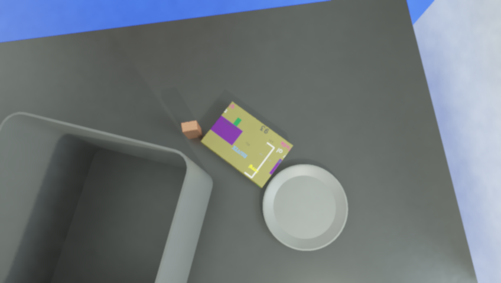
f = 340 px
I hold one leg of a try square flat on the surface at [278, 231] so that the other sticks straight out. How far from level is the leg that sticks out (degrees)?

About 62 degrees.

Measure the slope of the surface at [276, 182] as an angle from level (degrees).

About 29 degrees.

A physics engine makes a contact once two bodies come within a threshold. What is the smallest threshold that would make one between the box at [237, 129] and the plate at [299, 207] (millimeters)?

About 7 millimetres.

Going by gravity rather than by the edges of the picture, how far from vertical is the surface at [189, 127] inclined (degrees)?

About 89 degrees.

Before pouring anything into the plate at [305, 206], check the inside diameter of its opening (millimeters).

About 159 millimetres.

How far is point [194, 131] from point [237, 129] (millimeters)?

About 87 millimetres.

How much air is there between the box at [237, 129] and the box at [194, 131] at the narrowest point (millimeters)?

About 9 millimetres.

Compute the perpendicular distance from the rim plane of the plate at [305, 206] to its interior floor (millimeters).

About 10 millimetres.

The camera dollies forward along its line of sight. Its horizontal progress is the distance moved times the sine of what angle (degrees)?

About 11 degrees.

